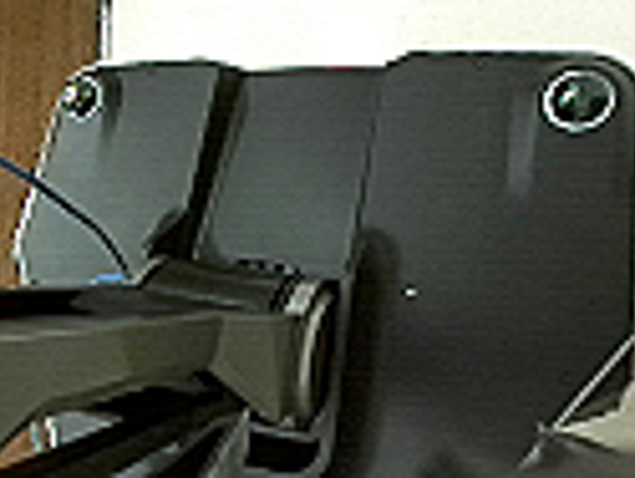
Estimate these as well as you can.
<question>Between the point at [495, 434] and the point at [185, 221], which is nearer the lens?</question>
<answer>point at [495, 434]</answer>
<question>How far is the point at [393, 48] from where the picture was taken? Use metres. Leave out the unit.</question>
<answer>0.734</answer>
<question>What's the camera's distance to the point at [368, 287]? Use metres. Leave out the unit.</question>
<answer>0.401</answer>
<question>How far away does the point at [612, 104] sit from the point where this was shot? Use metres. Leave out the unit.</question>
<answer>0.368</answer>
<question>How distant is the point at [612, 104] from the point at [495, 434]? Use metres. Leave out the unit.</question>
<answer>0.282</answer>
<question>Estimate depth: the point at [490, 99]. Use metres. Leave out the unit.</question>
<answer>0.410</answer>
